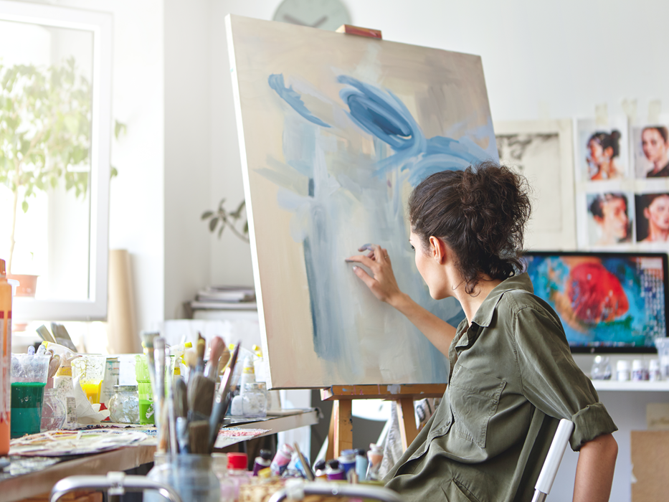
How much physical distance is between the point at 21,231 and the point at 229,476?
1573 millimetres

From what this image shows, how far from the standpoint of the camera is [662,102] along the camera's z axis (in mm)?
2693

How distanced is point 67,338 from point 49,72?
94 centimetres

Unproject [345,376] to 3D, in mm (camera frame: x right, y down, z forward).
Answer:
(26, 298, 1456)

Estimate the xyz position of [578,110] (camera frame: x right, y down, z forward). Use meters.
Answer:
(1.10, -0.63, 2.76)

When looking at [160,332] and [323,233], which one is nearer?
[323,233]

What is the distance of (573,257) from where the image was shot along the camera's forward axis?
8.77ft

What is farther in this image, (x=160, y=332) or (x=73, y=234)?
(x=160, y=332)

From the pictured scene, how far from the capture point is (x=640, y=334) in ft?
8.59

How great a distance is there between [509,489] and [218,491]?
1.88 feet

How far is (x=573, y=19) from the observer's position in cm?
279

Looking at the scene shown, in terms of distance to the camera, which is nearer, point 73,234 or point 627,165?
point 73,234

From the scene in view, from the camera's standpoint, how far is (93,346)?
8.21ft

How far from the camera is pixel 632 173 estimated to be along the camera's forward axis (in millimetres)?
2699

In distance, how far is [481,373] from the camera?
1090mm

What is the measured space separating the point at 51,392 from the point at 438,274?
789 mm

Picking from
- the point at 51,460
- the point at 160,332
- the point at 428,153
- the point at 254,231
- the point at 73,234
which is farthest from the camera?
the point at 160,332

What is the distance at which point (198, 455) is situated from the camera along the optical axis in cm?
70

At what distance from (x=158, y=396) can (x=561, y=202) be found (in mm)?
2355

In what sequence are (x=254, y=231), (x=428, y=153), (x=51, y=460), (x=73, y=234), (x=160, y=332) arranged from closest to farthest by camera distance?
(x=51, y=460) < (x=254, y=231) < (x=428, y=153) < (x=73, y=234) < (x=160, y=332)

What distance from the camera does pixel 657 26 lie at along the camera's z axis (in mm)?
2718

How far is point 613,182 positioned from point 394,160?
1487mm

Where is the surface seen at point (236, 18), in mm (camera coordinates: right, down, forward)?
(-247, -590, 1560)
